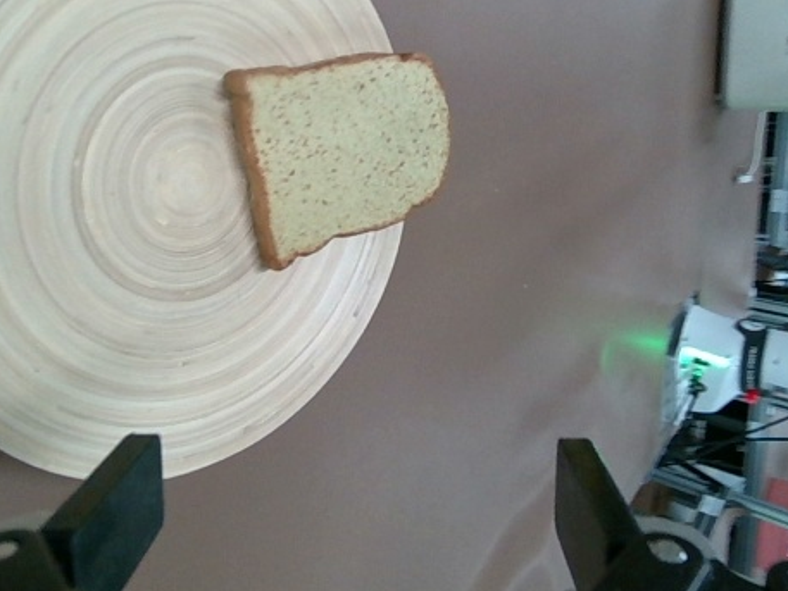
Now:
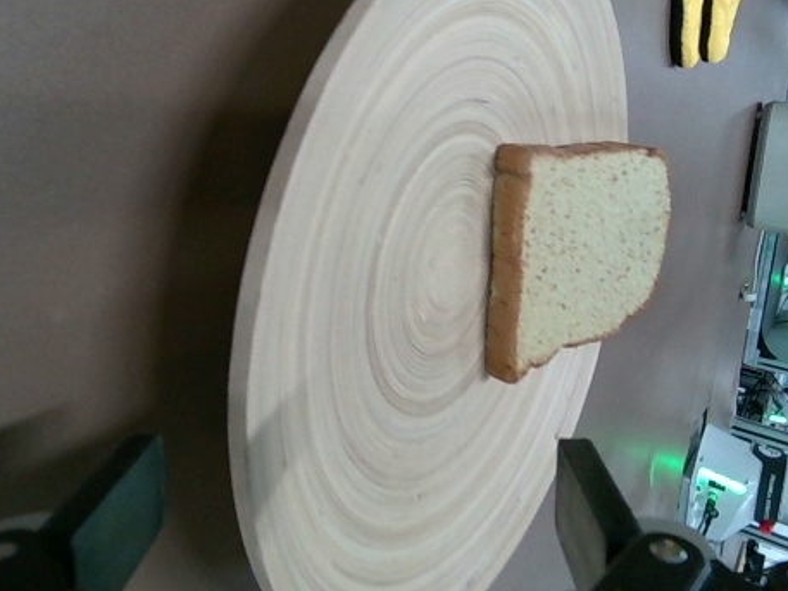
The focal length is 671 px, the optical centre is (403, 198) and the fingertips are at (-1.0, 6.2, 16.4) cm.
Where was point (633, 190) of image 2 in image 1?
[389, 93]
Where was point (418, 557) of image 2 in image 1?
[183, 408]
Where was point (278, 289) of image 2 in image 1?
out of view
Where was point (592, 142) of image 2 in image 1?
[345, 55]
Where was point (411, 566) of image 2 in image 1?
[173, 414]
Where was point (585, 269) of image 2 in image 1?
[343, 169]
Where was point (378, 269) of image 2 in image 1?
[83, 187]
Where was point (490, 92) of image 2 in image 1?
[193, 29]
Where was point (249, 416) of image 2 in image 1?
out of view
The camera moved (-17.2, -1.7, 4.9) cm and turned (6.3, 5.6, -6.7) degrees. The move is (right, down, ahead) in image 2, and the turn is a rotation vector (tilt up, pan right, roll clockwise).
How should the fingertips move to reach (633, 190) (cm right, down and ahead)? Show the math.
In image 1: (389, 93)
Lens distortion: small
Corrected for the turn = (389, 93) rotated by (-6.3, -5.6, 6.7) degrees = (332, 162)
Disparity in x = 332 - 633 = -301 px
Pixels from centre = 332 - 403 = -71 px
Depth = (focal length · move right - pixels from centre · move ahead) / disparity = (671 · (-17.2) - (-71) · 4.9) / (-301) = (-11541.2 - (-347.9)) / (-301) = -11193.3 / (-301) = 37.2 cm
Right of the camera = (x - centre x) · depth / focal length = (633 - 403) · 37.2 / 671 = 12.8 cm
Down from the camera = (y - centre y) · depth / focal length = (190 - 198) · 37.2 / 671 = -0.4 cm
From the fingertips = (right, down, depth) - fingertips = (12.8, -0.4, 37.2) - (-1.0, 6.2, 16.4) = (13.8, -6.6, 20.8) cm
Between the fingers? no
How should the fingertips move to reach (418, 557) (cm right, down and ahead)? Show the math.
In image 1: (183, 408)
Lens distortion: small
Corrected for the turn = (183, 408) rotated by (-6.3, -5.6, 6.7) degrees = (67, 469)
Disparity in x = 67 - 418 = -351 px
Pixels from centre = 67 - 403 = -336 px
Depth = (focal length · move right - pixels from centre · move ahead) / disparity = (671 · (-17.2) - (-336) · 4.9) / (-351) = (-11541.2 - (-1646.4)) / (-351) = -9894.8 / (-351) = 28.2 cm
Right of the camera ≈ 0.6 cm
Down from the camera ≈ 15.3 cm
From the fingertips = (right, down, depth) - fingertips = (0.6, 15.3, 28.2) - (-1.0, 6.2, 16.4) = (1.6, 9.1, 11.8) cm
Between the fingers? no
